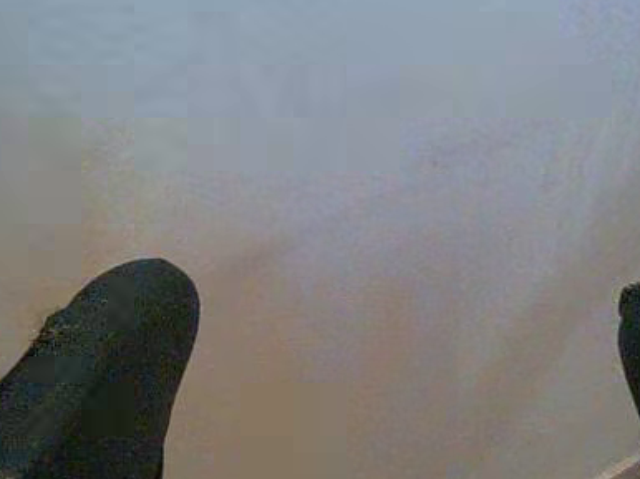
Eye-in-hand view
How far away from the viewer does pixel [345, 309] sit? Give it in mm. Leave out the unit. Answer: 305
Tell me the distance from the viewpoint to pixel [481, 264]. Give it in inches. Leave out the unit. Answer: 13.4
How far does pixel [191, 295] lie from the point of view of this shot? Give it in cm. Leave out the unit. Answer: 10.2
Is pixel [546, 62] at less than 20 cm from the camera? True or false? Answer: False.
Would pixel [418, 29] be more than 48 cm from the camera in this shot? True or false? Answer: False.
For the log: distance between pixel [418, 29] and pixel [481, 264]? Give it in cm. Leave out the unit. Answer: 15.1
